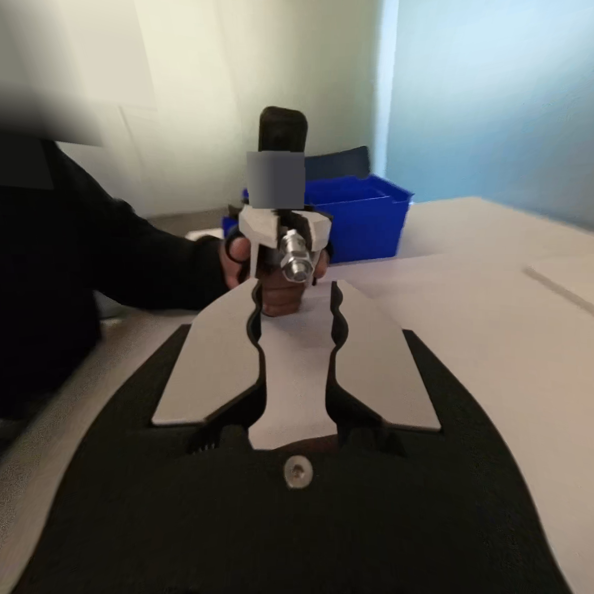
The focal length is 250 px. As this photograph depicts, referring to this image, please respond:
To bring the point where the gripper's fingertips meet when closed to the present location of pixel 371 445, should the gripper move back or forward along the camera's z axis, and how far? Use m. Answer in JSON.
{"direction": "back", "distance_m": 0.087}

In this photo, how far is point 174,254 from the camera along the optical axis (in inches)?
13.28

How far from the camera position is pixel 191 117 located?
44.33 inches

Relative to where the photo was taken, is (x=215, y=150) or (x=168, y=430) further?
(x=215, y=150)

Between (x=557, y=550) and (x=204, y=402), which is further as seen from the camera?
(x=557, y=550)

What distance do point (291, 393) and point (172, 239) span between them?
0.278 meters

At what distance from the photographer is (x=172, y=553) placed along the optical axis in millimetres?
39

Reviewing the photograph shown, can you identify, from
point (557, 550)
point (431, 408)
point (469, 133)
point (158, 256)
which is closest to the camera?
point (431, 408)

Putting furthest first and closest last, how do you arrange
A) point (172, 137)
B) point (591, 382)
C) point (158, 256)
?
point (172, 137)
point (158, 256)
point (591, 382)

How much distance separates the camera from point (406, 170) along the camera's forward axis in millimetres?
1043

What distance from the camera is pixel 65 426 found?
0.704 ft

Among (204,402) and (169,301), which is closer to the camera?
(204,402)

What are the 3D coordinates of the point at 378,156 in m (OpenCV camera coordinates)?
(0.410, -0.705, 1.252)

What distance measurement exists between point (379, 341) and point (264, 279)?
16.4 centimetres

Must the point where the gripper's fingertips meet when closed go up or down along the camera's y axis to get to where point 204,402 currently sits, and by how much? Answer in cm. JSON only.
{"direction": "down", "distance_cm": 3.8}

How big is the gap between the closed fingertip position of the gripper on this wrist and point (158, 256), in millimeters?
276

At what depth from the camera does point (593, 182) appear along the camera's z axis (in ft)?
1.381

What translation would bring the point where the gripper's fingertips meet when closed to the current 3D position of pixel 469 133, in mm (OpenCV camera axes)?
(471, -435, 537)

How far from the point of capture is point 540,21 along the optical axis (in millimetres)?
474

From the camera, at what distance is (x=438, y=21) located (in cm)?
74.8

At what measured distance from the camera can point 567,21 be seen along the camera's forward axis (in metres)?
0.430

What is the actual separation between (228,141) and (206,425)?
55.46 inches

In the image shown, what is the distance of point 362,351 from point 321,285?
0.286m

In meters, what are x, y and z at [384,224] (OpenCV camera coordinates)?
(0.133, -0.110, 0.379)

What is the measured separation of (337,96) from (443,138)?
24.88 inches

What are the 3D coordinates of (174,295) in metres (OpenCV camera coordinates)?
(-0.169, -0.001, 0.342)

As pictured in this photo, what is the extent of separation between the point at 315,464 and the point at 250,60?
57.31 inches
